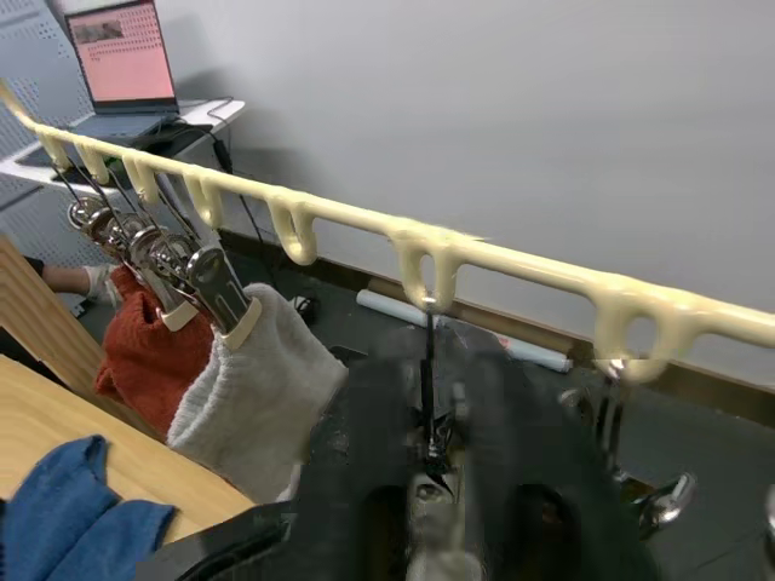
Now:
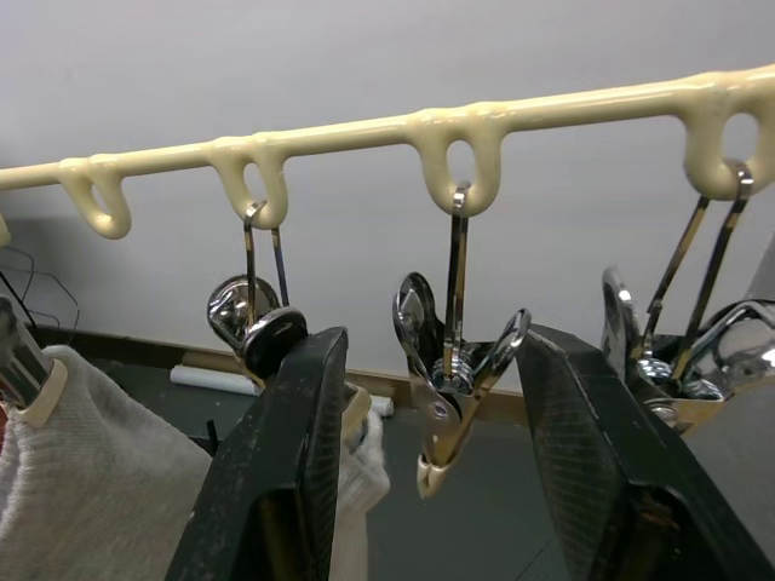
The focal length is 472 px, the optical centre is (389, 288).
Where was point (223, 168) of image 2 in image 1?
moved
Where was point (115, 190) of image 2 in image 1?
moved
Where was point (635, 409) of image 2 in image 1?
on the gripper
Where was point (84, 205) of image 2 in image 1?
moved
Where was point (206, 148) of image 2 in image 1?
moved
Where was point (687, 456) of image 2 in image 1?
on the gripper
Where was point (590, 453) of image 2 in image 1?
on the gripper
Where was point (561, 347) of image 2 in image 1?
on the gripper
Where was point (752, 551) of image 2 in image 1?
on the gripper
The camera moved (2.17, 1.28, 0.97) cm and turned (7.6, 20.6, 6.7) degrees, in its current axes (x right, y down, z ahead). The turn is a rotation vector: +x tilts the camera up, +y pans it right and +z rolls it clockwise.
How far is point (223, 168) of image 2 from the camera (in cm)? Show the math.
Same point in image 1: it moved, so can't triangulate
Depth ≈ 13.0 cm
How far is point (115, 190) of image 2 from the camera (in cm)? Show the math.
Same point in image 1: it moved, so can't triangulate
Depth ≈ 13.6 cm
